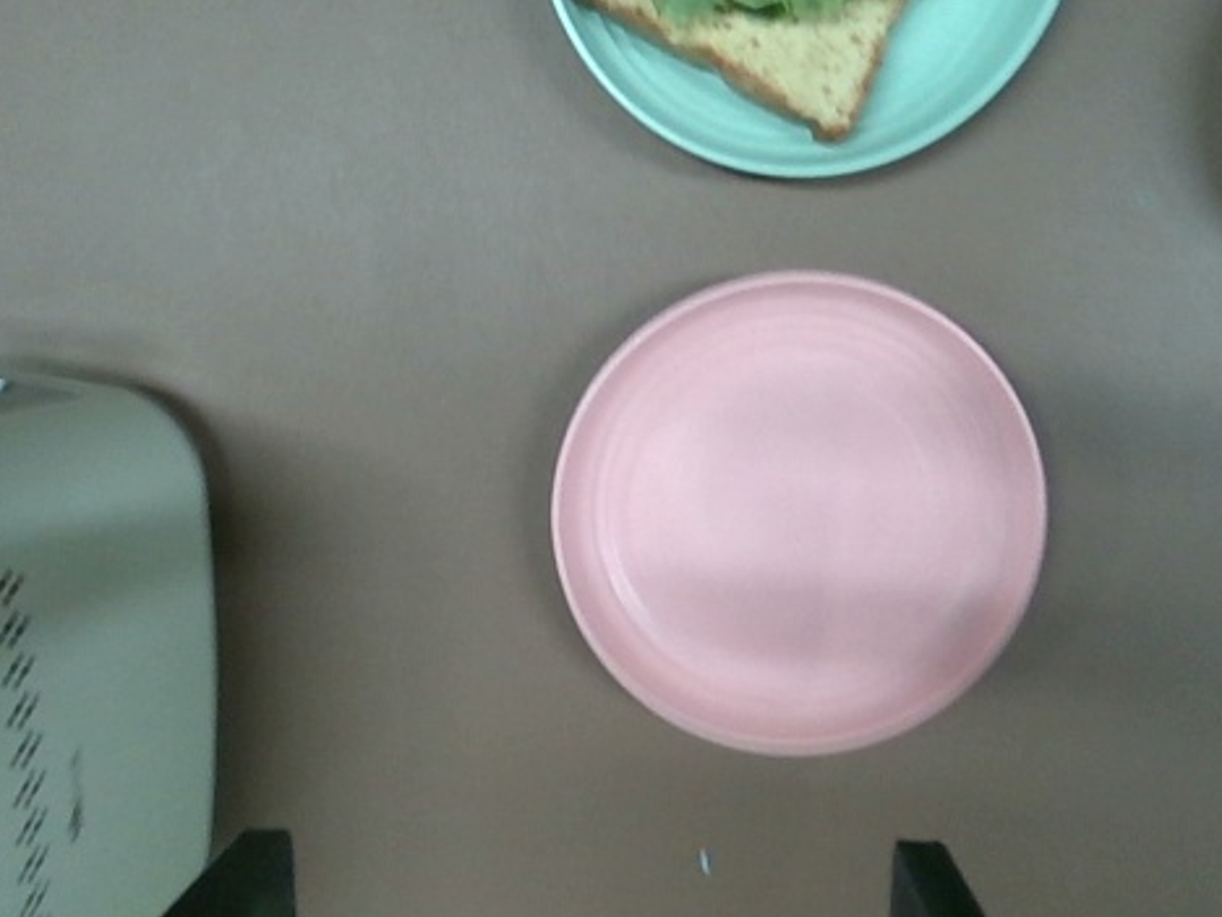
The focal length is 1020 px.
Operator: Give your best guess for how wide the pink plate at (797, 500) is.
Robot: 0.201 metres
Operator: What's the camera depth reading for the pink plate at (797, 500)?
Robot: 0.429 metres
